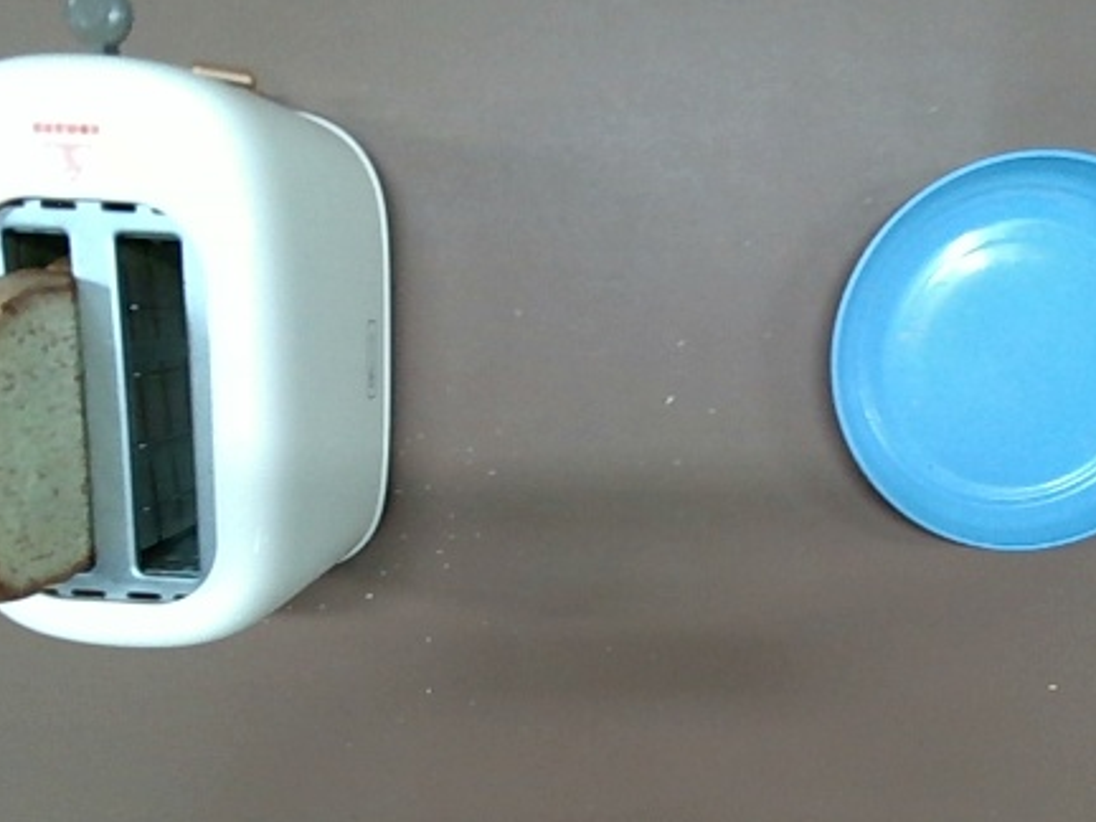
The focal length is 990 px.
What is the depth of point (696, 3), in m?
0.48
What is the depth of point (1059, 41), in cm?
48.1
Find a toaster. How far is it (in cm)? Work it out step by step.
Location: (214, 216)
Edge pixels: (156, 62), (156, 645)
Size in the image = 645 - 62 = 583 px
Actual size: about 21.6 cm
Distance = focal length * actual size / size in the image = 990 * 21.6 / 583 = 36.7 cm
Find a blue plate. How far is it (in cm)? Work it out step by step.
Location: (1031, 348)
Edge pixels: (1031, 153), (1031, 549)
Size in the image = 549 - 153 = 396 px
Actual size: about 20.0 cm
Distance = focal length * actual size / size in the image = 990 * 20.0 / 396 = 50.0 cm
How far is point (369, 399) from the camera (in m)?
0.48
